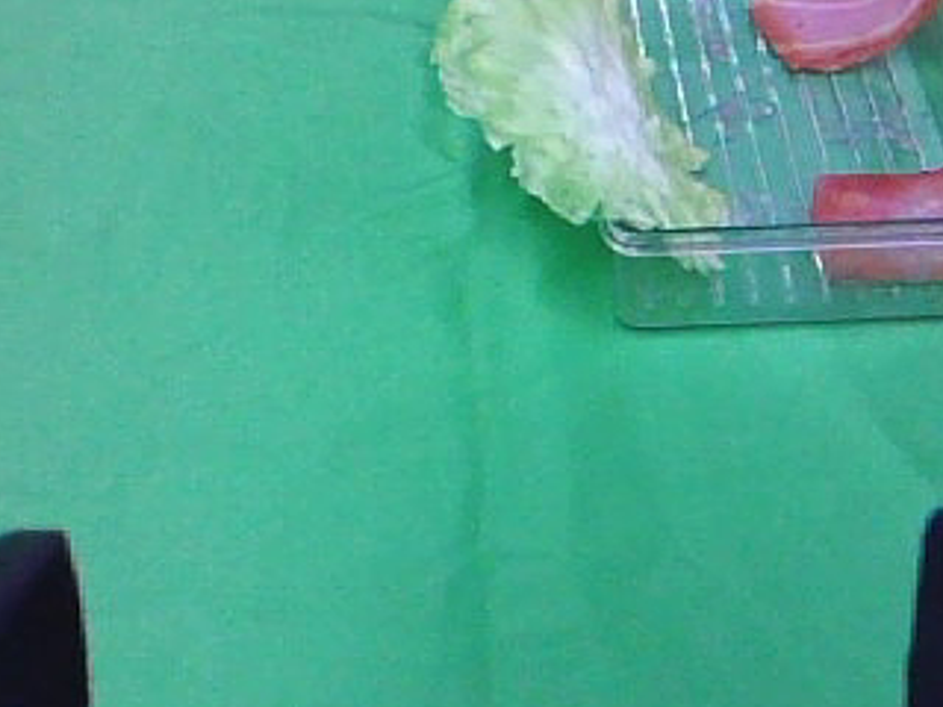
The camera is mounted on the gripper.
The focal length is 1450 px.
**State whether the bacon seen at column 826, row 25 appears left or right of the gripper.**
Right

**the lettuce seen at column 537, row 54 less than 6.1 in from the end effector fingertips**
Nope

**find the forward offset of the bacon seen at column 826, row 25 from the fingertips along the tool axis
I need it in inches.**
Roughly 16.5 in

